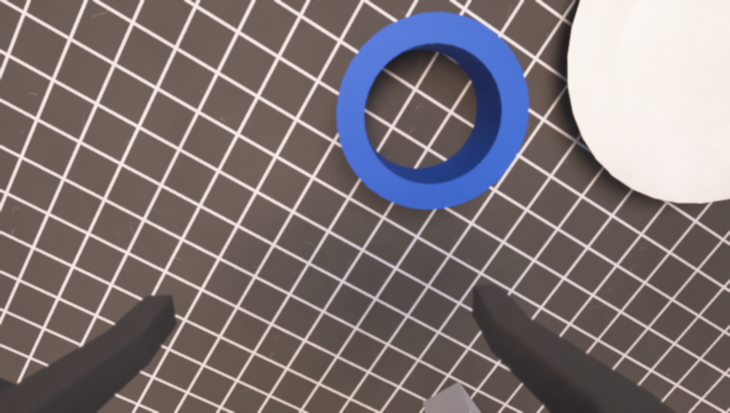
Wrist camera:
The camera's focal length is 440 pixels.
Would you say pixel (289, 357) sits under 20 cm away from the camera?
No.

Estimate how far from the lens pixel (686, 369) is. No need to be exact.
35 cm.

The plate located at (655, 94) is less than 11 cm from camera, true?
No.

Please determine how far apart pixel (213, 342) and the plate located at (655, 94) are. No need to be exact.
35 cm.

What distance is pixel (170, 113) from the camera at? No need to be exact.
28 cm.

In the actual world, pixel (363, 192) is how far from pixel (686, 369)? No need to be exact.
30 cm.

Work out how far pixel (363, 192) is from the camera's viewpoint. No need to be exact.
30 cm.

Find the distance between pixel (170, 113) and pixel (502, 270). No need to be exact.
25 cm.

